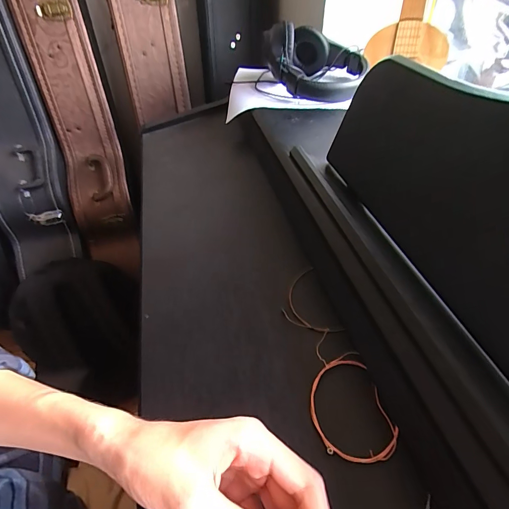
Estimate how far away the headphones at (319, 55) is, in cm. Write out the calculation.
Endpoints: (263, 35), (359, 85)
Actual span ~ 19.2 cm
Apparent span = sqrt((359 - 263)**2 + (85 - 35)**2) = 108 px
Focal length ~ 340 px
Distance = focal length * actual span / apparent span = 340 * 19.2 / 108 = 60.4 cm
